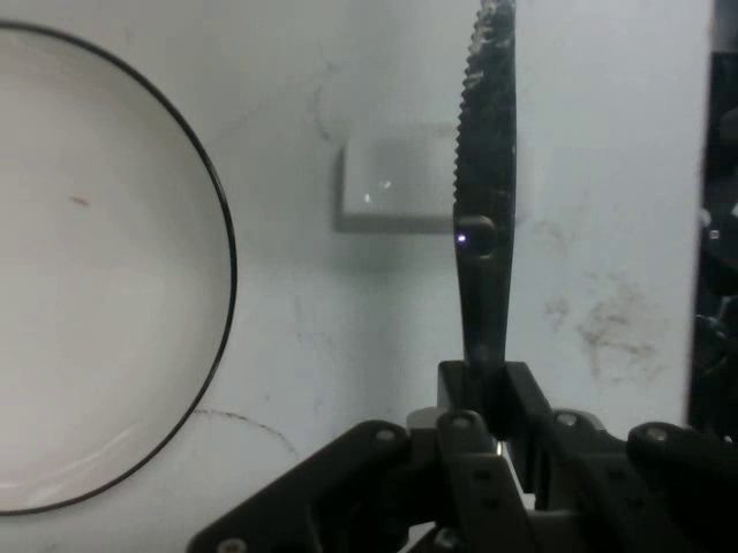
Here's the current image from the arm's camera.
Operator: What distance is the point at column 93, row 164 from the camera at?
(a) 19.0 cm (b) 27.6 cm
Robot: b
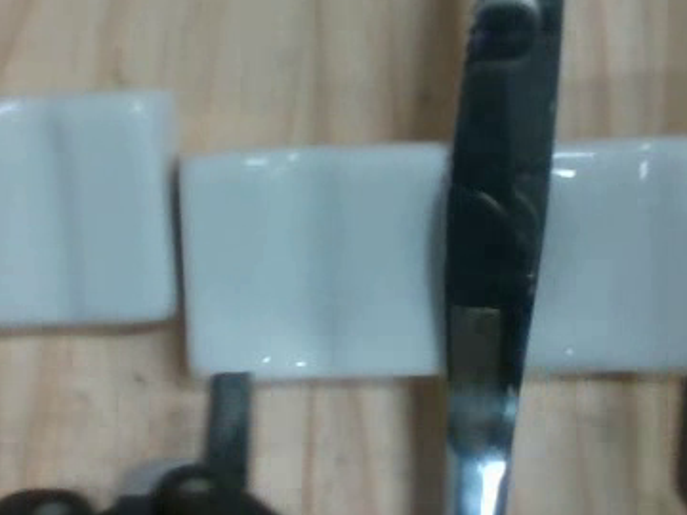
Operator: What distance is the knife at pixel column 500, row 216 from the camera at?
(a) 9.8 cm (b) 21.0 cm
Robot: b
